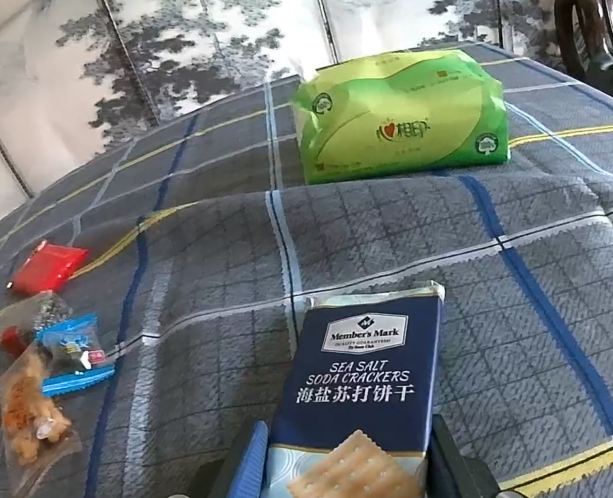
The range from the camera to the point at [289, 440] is ten centimetres.
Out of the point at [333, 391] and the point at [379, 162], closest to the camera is the point at [333, 391].
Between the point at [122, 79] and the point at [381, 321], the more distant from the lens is the point at [122, 79].
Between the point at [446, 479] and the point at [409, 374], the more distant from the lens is the point at [409, 374].
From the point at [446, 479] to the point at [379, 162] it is eighteen centimetres.
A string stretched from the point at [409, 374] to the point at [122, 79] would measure one hundred centimetres.
